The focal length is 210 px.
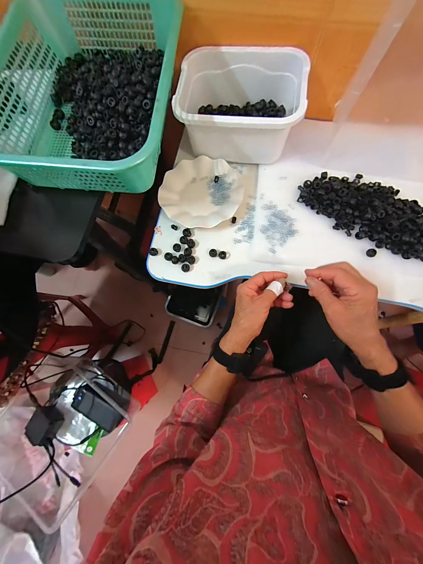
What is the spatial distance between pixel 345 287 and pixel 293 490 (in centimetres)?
23.7

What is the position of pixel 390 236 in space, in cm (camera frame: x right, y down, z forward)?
(36.8, -9.5, 42.4)

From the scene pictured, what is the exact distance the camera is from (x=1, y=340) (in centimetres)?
53.6

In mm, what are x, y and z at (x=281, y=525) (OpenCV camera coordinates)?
(58, 203, 172)

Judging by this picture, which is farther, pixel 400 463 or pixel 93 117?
pixel 93 117

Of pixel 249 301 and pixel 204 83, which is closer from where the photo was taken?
pixel 249 301

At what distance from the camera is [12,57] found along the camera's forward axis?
14.07 inches

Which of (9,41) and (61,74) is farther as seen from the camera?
(61,74)

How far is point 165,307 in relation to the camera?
1.017 meters

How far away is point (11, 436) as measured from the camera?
0.879 metres

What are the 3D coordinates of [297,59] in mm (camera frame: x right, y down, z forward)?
(172, -442, 410)

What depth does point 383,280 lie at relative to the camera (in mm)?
439

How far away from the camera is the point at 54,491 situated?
34.83 inches

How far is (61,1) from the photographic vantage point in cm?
38.5

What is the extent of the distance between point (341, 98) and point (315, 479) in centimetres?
70.9

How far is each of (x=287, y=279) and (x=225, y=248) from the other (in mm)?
147

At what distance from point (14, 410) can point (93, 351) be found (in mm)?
358

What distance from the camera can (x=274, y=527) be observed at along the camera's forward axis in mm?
171

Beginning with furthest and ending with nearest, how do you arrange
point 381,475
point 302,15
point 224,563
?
point 302,15, point 381,475, point 224,563

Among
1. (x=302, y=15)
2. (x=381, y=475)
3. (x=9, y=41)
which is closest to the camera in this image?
(x=381, y=475)

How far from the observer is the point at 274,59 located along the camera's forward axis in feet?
1.388

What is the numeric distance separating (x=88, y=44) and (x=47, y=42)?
75 mm

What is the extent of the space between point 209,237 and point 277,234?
0.146 meters
